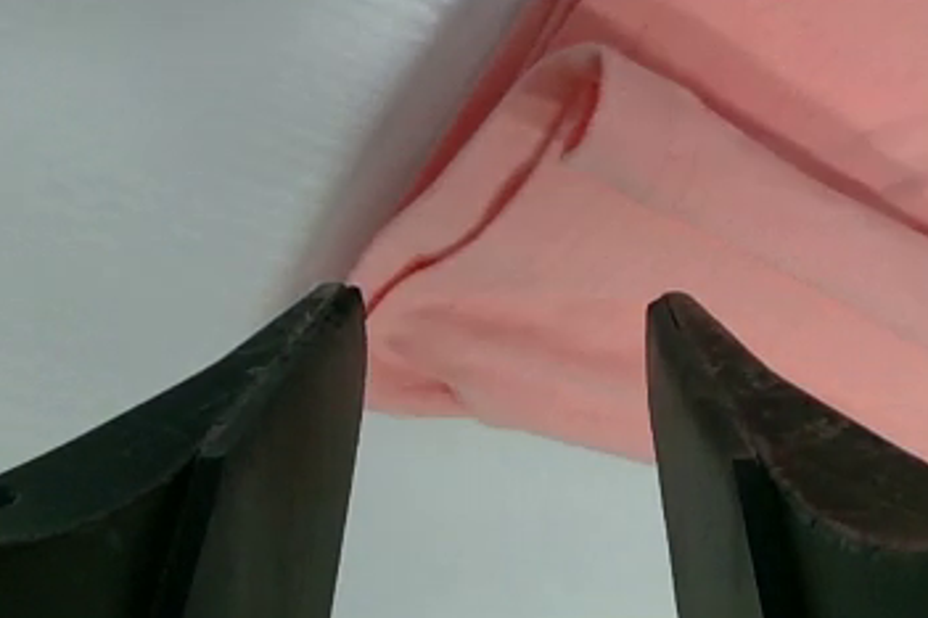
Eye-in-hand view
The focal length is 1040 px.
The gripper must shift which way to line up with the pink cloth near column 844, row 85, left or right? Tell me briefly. Right, that's it.
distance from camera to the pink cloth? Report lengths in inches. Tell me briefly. 9.3 in or so.
